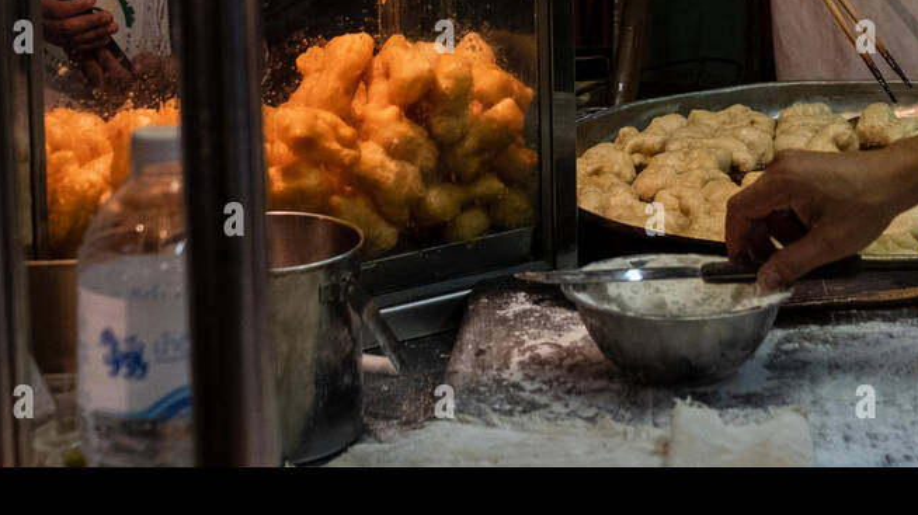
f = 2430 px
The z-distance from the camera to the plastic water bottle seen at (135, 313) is 1.8 meters.
